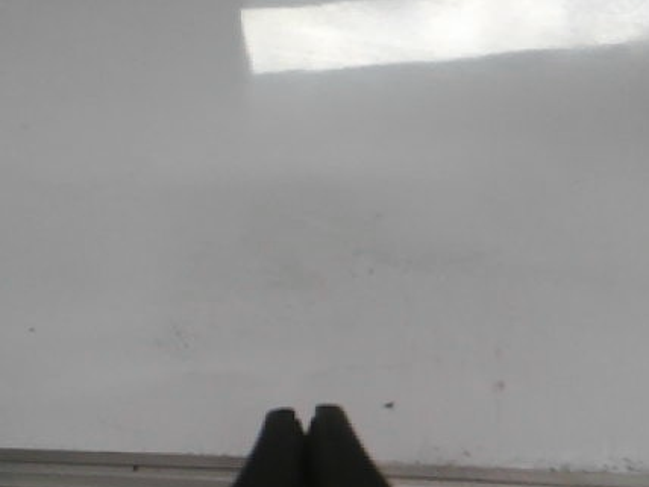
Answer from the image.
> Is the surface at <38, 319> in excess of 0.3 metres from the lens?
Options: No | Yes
No
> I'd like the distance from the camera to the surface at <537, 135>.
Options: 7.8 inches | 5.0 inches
7.8 inches
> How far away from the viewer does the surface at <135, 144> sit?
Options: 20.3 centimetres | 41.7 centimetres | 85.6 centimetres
20.3 centimetres
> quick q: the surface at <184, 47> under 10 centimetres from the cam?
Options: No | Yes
No
